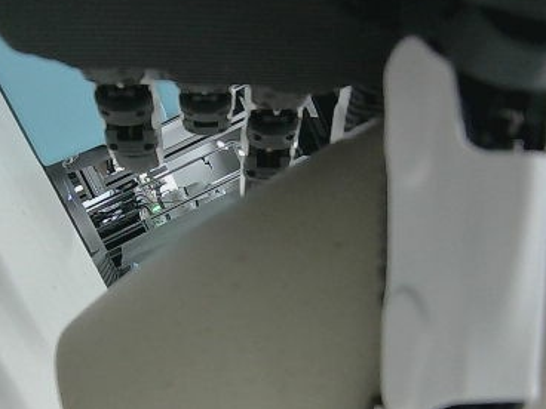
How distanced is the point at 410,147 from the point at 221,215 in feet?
0.139

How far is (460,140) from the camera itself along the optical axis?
7.6 cm

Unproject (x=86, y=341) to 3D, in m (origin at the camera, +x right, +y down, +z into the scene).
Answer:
(-0.032, 0.024, 0.114)

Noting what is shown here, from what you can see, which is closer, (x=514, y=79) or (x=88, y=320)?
(x=514, y=79)

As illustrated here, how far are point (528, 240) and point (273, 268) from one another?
39 millimetres

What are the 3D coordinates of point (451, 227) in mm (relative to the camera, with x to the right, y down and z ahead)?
(20, 3, 79)

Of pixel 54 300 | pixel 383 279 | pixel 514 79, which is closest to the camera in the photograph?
pixel 514 79

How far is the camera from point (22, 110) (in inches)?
19.89

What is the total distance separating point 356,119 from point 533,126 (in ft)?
0.192

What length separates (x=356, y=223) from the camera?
4.09 inches

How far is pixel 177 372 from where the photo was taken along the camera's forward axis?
105 millimetres

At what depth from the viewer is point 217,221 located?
11.4 cm

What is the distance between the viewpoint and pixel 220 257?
10.8 centimetres

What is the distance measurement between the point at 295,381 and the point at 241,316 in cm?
1.3

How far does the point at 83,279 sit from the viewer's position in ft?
1.499

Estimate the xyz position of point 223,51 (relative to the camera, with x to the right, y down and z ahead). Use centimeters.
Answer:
(-0.6, -1.9, 8.7)

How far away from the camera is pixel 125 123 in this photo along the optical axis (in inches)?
7.04

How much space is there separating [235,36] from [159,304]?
0.046 m

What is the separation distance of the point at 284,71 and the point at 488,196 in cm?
3.1

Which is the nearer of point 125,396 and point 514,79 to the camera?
point 514,79

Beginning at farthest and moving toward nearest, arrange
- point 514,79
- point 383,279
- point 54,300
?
point 54,300
point 383,279
point 514,79

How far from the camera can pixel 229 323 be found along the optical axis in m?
0.105

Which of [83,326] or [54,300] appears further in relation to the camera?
[54,300]
